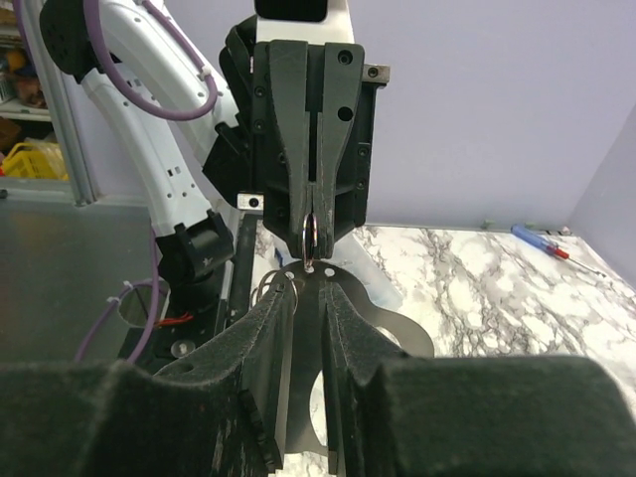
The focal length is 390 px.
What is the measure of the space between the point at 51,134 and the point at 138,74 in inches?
89.84

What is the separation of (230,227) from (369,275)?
0.28m

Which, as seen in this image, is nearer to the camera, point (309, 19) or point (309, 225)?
point (309, 225)

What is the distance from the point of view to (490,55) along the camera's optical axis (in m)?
0.67

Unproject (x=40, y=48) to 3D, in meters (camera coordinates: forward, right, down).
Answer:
(0.580, -0.423, -0.291)

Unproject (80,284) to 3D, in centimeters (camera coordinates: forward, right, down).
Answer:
(57.8, -36.0, 6.5)

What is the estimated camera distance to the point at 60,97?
0.63m

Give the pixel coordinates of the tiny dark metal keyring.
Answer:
(311,231)

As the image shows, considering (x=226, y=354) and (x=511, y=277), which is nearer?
(x=226, y=354)

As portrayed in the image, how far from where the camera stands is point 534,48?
67.1 centimetres

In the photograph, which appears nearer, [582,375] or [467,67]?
[582,375]

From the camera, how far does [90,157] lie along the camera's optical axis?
2.346ft

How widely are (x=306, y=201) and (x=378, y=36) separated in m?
0.58

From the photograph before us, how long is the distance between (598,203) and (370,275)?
1.881 ft

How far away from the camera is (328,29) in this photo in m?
0.22

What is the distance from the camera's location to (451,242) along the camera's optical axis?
0.78 m

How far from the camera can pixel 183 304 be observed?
21.32 inches

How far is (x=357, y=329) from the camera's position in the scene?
0.10 metres
